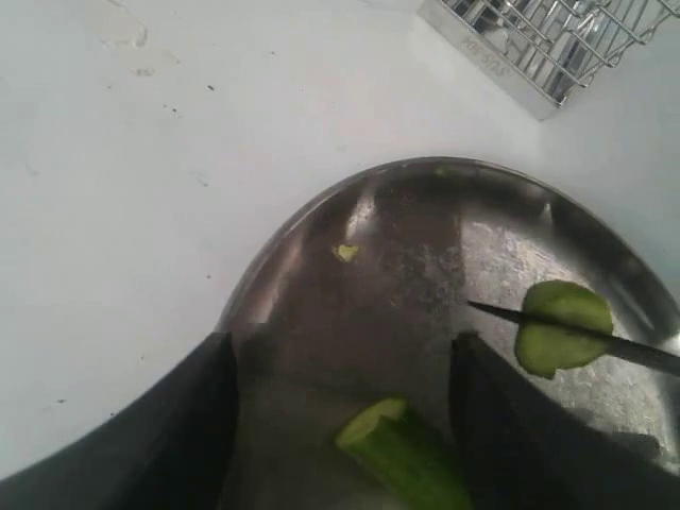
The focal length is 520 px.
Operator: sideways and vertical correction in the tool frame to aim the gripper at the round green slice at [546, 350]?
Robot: Shift 0.087 m to the right and 0.055 m down.
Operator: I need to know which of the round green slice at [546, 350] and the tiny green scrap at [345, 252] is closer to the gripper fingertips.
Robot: Closest is the tiny green scrap.
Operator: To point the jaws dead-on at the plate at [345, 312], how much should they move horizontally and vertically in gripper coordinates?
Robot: To center the plate at [345, 312] on the tool axis, the gripper moves 0.001 m to the right and 0.032 m down.
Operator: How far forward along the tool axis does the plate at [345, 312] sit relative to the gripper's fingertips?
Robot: 0.083 m or so.
